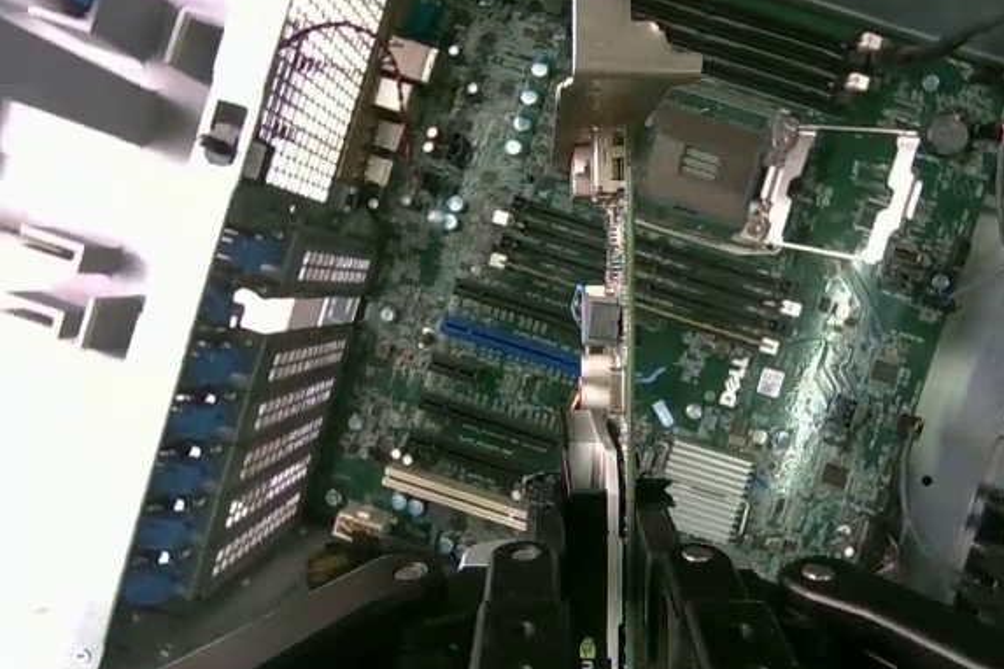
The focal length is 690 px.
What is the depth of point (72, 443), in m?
0.381
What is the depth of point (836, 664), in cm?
9.6
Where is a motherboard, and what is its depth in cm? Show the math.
Position in the image: (796, 274)
Endpoints: (359, 212), (929, 366)
Size in pixels = √((929 - 359)² + (366 - 212)²) = 590 px
Actual size ≈ 30.4 cm
Distance from the camera = focal length · actual size / size in pixels = 690 · 30.4 / 590 = 35.6 cm
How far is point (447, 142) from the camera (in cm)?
35.6
